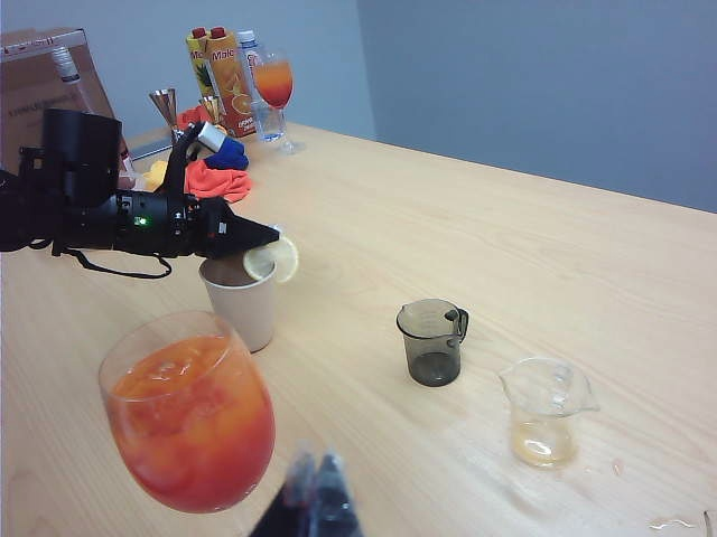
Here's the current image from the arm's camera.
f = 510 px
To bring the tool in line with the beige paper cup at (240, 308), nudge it left.
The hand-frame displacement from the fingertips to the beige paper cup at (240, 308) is 12.5 centimetres to the left, 22.3 centimetres down and 35.3 centimetres forward.
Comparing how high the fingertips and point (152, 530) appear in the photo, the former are higher.
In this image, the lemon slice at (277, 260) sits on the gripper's left.
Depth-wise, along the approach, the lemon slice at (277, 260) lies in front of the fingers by 39.5 centimetres.
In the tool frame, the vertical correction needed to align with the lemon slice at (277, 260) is 19.1 centimetres down.
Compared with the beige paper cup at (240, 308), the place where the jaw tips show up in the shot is lower.
